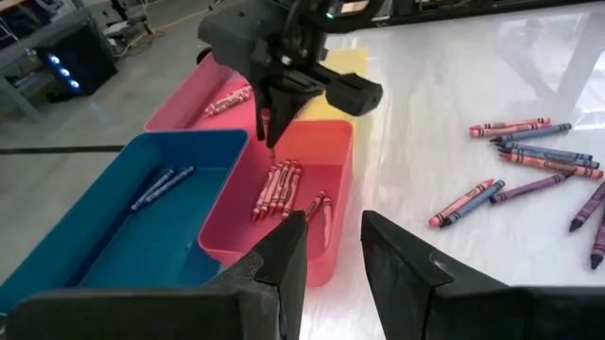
Operator: Which way should the pink crayon at x=436, y=221 be pushed to move it toward the middle of the photo, left or right?
(a) left
(b) right
Robot: a
Operator: Which half of the frame is the better place to drop a tool that must not touch the purple crayon at x=560, y=178, right or left?
(a) left
(b) right
Robot: a
Operator: Where would the pink crayon at x=436, y=221 land, top or bottom, once the image is given a quarter-turn clockwise?
(a) top
(b) bottom
Robot: b
